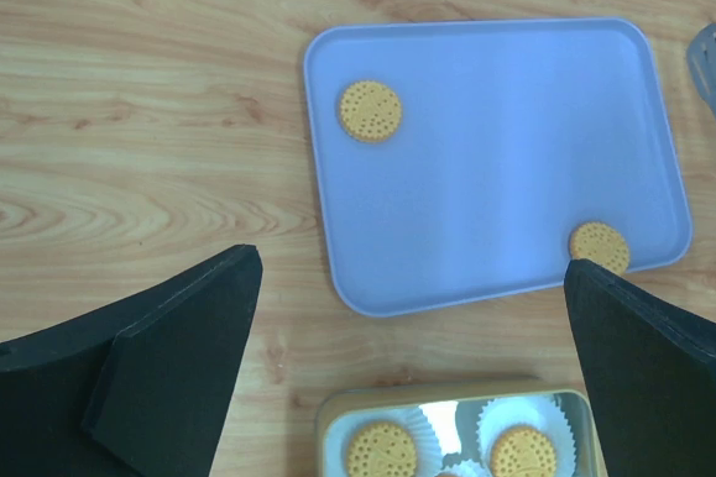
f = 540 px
Q: Compare the paper liner at pixel (528, 410) and the lilac tray at pixel (528, 151): which one is closer to the gripper's fingertips? Format: JSON
A: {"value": "paper liner"}
Q: To get to the cookie at pixel (382, 451) in this view, which way must the lilac tray at pixel (528, 151) slide, left or right? Format: JSON
A: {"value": "left"}
Q: To get the lilac tray at pixel (528, 151) to the cookie at pixel (382, 451), which way does it have to go in the frame: down or up? Format: JSON
A: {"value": "down"}
Q: Does a 3 centimetres forward stroke of the gripper leave the fingertips short of the cookie at pixel (382, 451)? Format: JSON
A: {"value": false}
